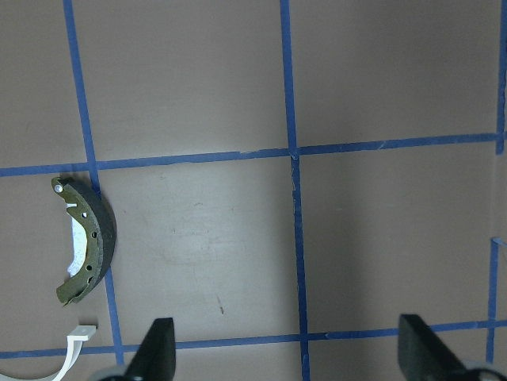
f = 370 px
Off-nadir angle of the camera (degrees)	13
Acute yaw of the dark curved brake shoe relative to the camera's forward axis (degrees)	0
